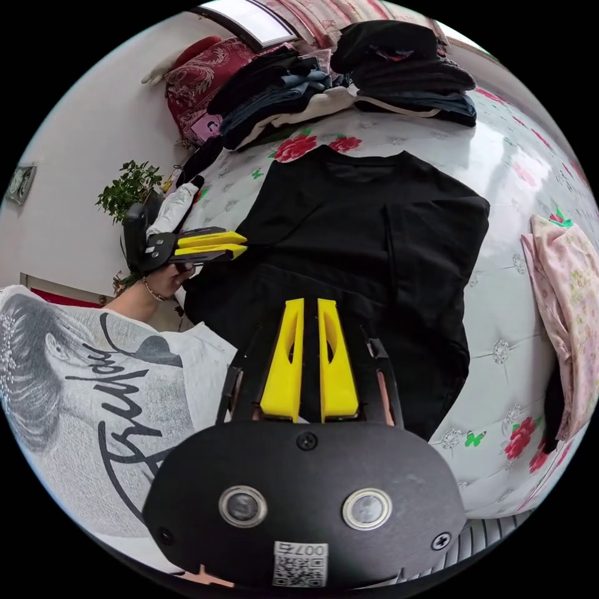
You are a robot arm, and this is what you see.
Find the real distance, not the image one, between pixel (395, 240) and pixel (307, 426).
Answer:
26.0 centimeters
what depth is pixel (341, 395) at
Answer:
6.3 centimeters
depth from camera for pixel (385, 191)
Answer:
25.2 centimeters
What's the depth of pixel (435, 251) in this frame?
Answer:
19.7 centimeters
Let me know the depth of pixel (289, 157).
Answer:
39.9 centimeters
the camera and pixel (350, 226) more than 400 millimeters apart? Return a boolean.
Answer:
false
